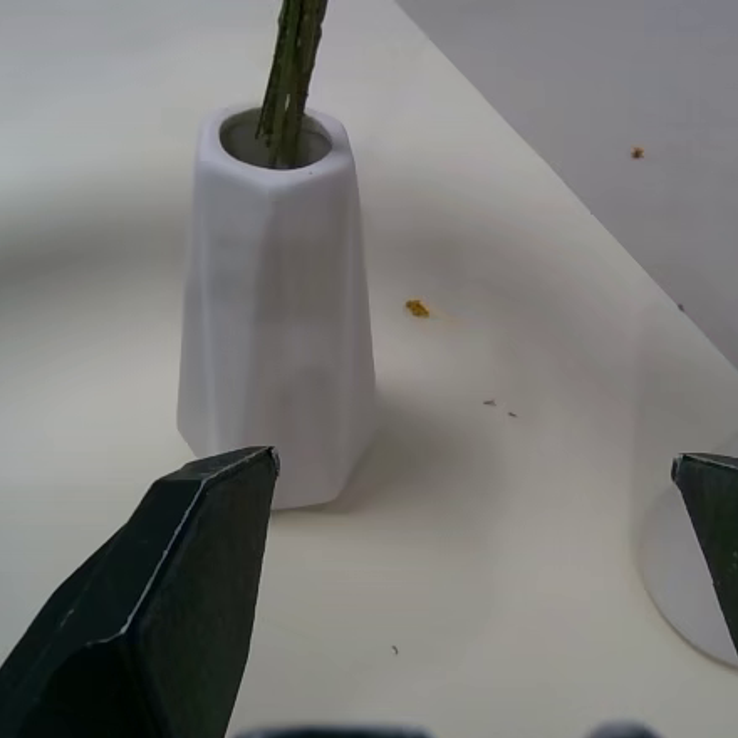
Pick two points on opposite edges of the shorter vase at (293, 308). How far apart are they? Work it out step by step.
True size ≈ 5.8 cm
Opposite edges: (185, 308), (368, 308)
Size in pixels = 368 − 185 = 183 px
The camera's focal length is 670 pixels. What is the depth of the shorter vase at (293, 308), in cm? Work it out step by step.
Distance = focal length × true size / size in pixels = 670 × 5.8 / 183 = 21.2 cm
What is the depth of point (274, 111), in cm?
18.0
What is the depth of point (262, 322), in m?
0.198
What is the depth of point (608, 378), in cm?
35.4
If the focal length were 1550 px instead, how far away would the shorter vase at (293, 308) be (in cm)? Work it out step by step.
Distance = focal length × true size / size in pixels = 1550 × 5.8 / 183 = 49.1 cm
